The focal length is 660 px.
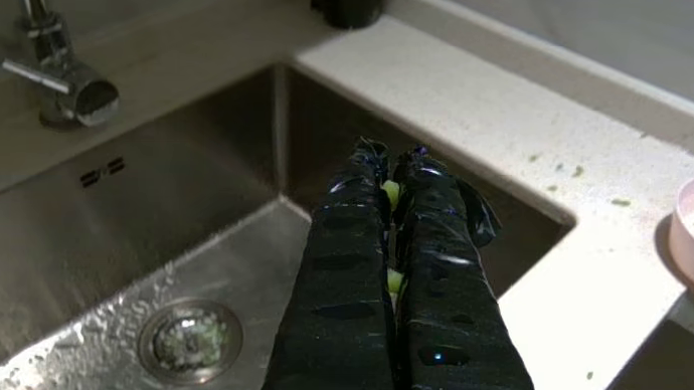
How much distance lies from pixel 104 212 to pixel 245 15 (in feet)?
1.011

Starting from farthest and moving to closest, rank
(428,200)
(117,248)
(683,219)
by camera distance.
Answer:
1. (117,248)
2. (683,219)
3. (428,200)

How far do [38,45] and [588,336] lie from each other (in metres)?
0.521

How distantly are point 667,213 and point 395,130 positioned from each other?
0.882 feet

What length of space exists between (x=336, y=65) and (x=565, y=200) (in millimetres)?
306

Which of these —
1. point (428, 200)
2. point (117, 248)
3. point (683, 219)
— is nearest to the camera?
point (428, 200)

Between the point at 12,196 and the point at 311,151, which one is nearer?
the point at 12,196

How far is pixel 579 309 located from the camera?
0.508 meters

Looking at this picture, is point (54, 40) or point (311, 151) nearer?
point (54, 40)

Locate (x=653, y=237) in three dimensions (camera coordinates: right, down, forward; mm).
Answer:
(262, 37, 571)

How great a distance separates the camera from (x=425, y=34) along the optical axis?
81.6cm

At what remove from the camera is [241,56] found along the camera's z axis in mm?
772

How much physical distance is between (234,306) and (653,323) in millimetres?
442

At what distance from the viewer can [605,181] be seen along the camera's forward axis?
623mm

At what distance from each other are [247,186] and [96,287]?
0.223m

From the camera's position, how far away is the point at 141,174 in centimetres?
70.0

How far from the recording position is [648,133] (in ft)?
2.236

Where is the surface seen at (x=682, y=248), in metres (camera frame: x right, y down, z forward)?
(0.265, 0.043, 0.528)

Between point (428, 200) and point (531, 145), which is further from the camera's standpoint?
point (531, 145)

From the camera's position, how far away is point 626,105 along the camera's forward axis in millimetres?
687

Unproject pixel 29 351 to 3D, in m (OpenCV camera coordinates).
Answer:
(-0.341, 0.168, 0.688)

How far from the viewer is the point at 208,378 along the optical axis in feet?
2.246

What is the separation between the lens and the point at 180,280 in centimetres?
77.7
